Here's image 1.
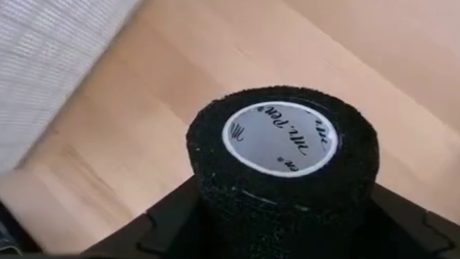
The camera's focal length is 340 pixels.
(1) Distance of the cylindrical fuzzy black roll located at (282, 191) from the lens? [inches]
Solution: 2.8 inches
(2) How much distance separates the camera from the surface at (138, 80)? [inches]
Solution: 12.6 inches
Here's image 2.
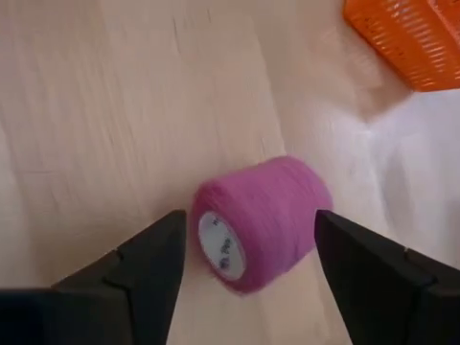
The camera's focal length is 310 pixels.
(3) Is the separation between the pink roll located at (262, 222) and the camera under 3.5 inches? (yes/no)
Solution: No
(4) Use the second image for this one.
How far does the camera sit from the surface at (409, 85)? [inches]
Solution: 11.6 inches
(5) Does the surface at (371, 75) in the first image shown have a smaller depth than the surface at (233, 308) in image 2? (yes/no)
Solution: No
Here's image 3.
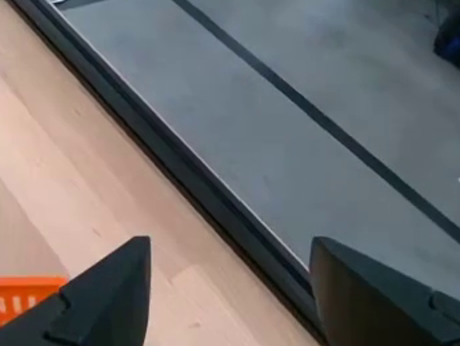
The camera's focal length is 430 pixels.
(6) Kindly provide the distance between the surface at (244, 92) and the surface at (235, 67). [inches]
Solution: 5.8 inches
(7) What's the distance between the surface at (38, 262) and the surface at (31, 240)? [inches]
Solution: 0.6 inches
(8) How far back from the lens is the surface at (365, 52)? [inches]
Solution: 86.0 inches
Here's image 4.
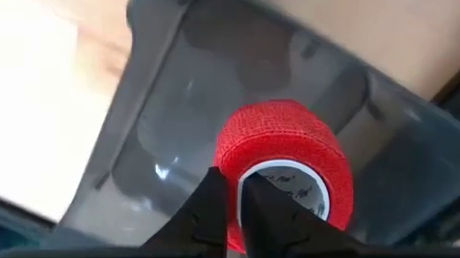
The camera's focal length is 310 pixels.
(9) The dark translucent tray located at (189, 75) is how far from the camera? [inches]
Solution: 7.8 inches
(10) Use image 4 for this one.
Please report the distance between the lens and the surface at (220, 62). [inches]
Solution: 7.6 inches
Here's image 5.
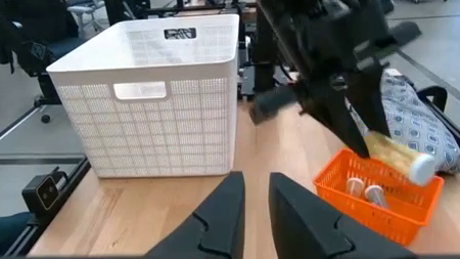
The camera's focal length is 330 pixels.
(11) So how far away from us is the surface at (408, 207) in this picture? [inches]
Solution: 19.4 inches
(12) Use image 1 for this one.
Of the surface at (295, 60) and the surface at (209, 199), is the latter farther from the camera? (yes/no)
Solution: No
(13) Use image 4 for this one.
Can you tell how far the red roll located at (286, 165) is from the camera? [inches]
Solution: 3.8 inches
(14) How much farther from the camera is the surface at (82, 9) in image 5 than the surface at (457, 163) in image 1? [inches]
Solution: 103.0 inches
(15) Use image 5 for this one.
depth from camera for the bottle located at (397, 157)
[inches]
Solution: 11.8 inches
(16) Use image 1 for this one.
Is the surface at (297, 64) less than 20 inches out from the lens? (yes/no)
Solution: Yes
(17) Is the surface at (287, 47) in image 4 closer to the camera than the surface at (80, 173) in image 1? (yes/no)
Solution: Yes
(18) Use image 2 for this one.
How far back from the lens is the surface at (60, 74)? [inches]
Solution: 4.9 inches
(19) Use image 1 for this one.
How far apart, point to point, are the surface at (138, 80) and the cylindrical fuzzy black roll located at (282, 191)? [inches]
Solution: 10.8 inches
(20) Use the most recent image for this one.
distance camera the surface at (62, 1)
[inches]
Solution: 101.1 inches
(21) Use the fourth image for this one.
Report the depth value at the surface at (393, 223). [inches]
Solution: 9.6 inches
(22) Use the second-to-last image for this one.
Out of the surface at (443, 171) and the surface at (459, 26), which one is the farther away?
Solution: The surface at (443, 171)
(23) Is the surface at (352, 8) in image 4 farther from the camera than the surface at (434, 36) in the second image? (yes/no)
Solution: No
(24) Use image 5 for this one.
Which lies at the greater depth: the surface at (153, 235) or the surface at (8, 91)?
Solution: The surface at (8, 91)
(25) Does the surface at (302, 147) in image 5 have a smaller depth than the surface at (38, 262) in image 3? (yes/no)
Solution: No
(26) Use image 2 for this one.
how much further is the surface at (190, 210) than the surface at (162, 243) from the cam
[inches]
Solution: 2.9 inches
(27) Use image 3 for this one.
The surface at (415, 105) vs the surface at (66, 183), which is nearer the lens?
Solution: The surface at (66, 183)
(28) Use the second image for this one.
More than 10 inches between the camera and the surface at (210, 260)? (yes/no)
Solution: No
